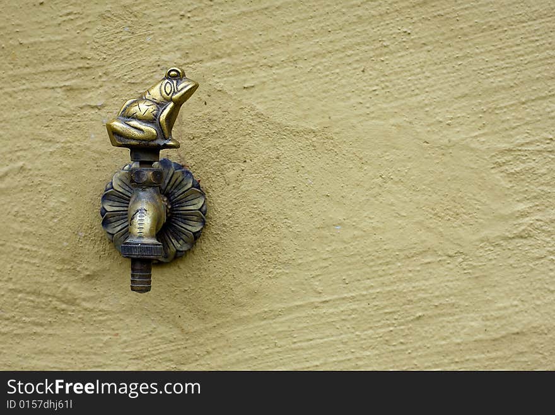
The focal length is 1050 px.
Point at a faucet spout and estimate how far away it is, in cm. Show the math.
Pixel: (144, 225)
Endpoints: (140, 292), (147, 163)
Size in the image = √((147 − 140)² + (292 − 163)²) = 129 px
True size ≈ 8.7 cm
Depth = focal length × true size / size in the image = 1050 × 8.7 / 129 = 70.8 cm
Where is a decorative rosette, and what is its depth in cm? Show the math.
Pixel: (176, 210)
Endpoints: (101, 203), (205, 213)
Size in the image = √((205 − 101)² + (213 − 203)²) = 104 px
True size ≈ 7.5 cm
Depth = focal length × true size / size in the image = 1050 × 7.5 / 104 = 75.7 cm
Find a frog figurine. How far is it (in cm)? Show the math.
Pixel: (152, 114)
Endpoints: (118, 146), (190, 79)
Size in the image = √((190 − 118)² + (146 − 79)²) = 98 px
True size ≈ 6.6 cm
Depth = focal length × true size / size in the image = 1050 × 6.6 / 98 = 70.7 cm
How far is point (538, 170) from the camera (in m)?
0.755
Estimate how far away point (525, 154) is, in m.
0.755
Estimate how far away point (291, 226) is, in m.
0.763
